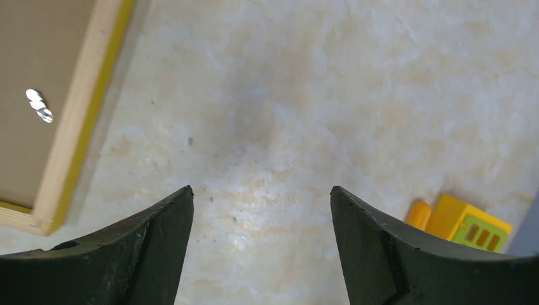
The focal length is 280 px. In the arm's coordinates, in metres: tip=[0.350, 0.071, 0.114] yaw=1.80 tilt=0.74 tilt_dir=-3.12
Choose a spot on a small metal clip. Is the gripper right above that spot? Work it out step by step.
Small metal clip: at (34, 95)
Spot straight below the gripper: (243, 160)
Gap right in the image ≈ -0.158 m
Gap up in the image ≈ 0.055 m
Image right, in the arm's axes = (cos(yaw), sin(yaw)) = (cos(1.80), sin(1.80)) = (-0.227, 0.974)
Image up, in the arm's axes = (-sin(yaw), cos(yaw)) = (-0.974, -0.227)
Move = gap right × image right + gap up × image up = -0.158 × (-0.227, 0.974) + 0.055 × (-0.974, -0.227) = (-0.018, -0.166) m
Target = tip + move = (0.350, 0.071) + (-0.018, -0.166) = (0.332, -0.095) m
Distance to move = √((-0.018)² + (-0.166)²) = 0.167 m
Lined up (within 0.02 m)? 0.167 ≥ 0.02, so no
